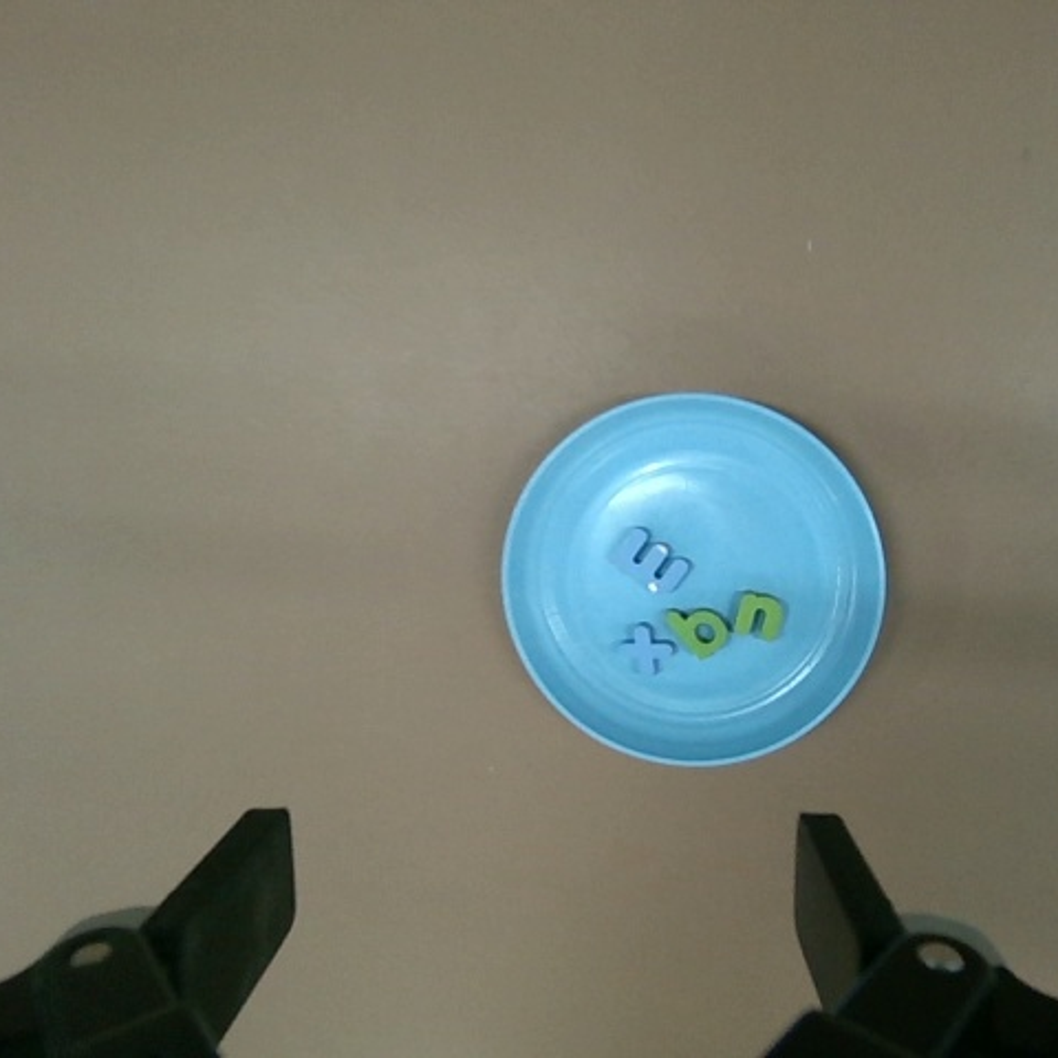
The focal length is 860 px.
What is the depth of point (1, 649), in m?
0.550
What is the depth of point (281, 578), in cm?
51.0
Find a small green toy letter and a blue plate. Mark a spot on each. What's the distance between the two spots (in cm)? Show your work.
Small green toy letter: at (686, 627), depth: about 46.4 cm
Blue plate: at (695, 556), depth: about 46.3 cm
Gap across the image: about 3.9 cm
Depth gap = 46.4 - 46.3 = 0.1 cm
Distance = sqrt(gap across the image^2 + depth gap^2) = sqrt(3.9^2 + 0.1^2) = 3.9 cm
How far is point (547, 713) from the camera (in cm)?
49.7
